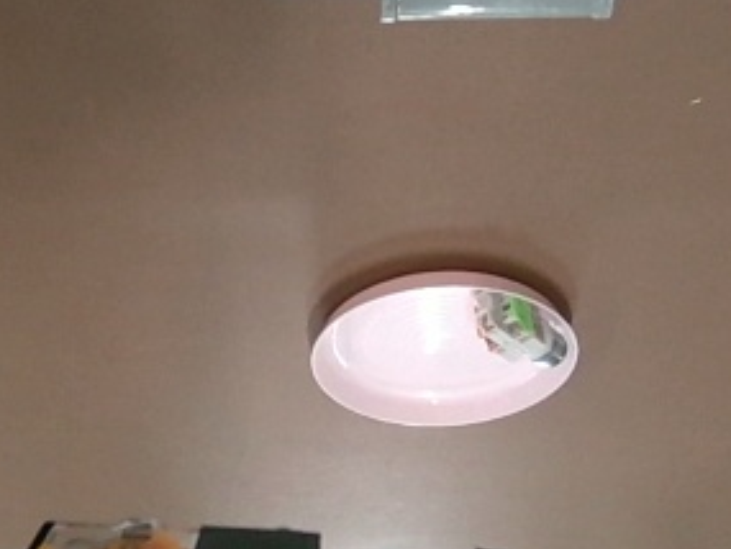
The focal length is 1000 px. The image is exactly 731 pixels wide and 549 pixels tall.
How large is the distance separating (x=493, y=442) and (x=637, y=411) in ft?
0.390

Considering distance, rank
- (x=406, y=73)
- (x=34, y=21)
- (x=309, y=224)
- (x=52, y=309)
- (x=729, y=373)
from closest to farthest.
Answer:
(x=34, y=21) < (x=406, y=73) < (x=309, y=224) < (x=52, y=309) < (x=729, y=373)

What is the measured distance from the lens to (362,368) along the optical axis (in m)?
0.712

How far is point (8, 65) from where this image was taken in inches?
19.07

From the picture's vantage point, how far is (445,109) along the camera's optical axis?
518 mm

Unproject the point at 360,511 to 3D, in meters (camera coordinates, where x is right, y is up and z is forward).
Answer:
(-0.006, -0.227, 0.960)

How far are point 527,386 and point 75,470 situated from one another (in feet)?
1.366

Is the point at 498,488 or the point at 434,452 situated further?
the point at 498,488

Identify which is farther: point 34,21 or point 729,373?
point 729,373

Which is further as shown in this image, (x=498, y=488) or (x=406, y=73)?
(x=498, y=488)

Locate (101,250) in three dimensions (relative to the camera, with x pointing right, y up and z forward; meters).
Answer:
(-0.165, 0.015, 0.612)

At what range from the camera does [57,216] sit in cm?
58.4

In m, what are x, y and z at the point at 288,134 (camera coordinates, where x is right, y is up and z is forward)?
(-0.042, 0.075, 0.530)

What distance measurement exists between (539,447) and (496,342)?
23.6 cm

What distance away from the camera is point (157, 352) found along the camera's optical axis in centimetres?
71.3

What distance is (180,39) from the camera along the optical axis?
0.473 metres

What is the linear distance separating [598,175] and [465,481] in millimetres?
415

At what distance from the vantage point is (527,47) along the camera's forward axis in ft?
1.590

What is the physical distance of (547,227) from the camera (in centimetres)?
60.1

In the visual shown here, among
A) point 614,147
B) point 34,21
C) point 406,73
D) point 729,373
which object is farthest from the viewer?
point 729,373

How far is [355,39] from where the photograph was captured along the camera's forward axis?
476 millimetres

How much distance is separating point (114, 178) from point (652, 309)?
14.35 inches

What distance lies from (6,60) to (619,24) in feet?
0.979
